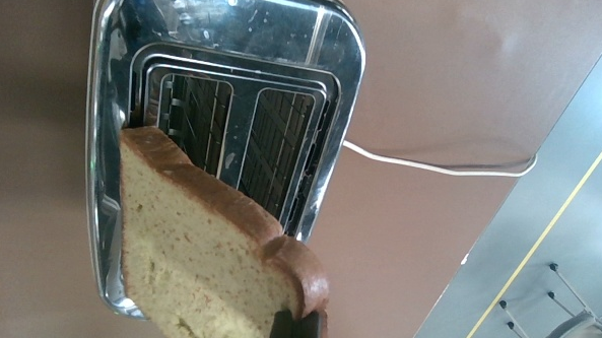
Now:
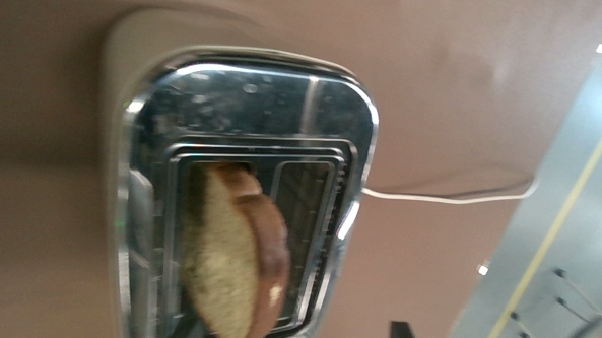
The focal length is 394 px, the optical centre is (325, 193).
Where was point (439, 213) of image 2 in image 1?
[432, 183]
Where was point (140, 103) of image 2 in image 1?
[116, 2]
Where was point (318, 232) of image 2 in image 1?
[298, 169]
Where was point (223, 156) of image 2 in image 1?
[201, 73]
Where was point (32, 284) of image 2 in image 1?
[17, 207]
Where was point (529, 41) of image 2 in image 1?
[543, 11]
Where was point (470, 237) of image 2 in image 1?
[462, 211]
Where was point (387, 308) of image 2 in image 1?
[372, 273]
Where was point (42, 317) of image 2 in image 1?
[26, 241]
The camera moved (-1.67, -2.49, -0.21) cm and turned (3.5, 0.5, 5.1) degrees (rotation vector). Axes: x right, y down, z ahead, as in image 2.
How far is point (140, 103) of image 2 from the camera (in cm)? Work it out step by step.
Match in image 1: (116, 2)
Lens distortion: small
Corrected for the turn = (116, 2) rotated by (-3.5, -0.5, -5.1) degrees = (102, 49)
Shift in y = 49 − 103 = -54 px
Pixels from centre = 49 − 193 = -144 px
Depth = (focal length × move down − pixels from centre × move ahead) / shift = (394 × (-2.49) − (-144) × (-0.21)) / (-54) = (-981.06 − 30.24) / (-54) = -1011.3 / (-54) = 18.7 cm
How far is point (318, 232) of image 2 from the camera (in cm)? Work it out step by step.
Match in image 1: (298, 169)
Lens distortion: small
Corrected for the turn = (298, 169) rotated by (-3.5, -0.5, -5.1) degrees = (294, 196)
Shift in y = 196 − 232 = -36 px
Pixels from centre = 196 − 193 = 3 px
Depth = (focal length × move down − pixels from centre × move ahead) / shift = (394 × (-2.49) − 3 × (-0.21)) / (-36) = (-981.06 − (-0.63)) / (-36) = -980.43 / (-36) = 27.2 cm
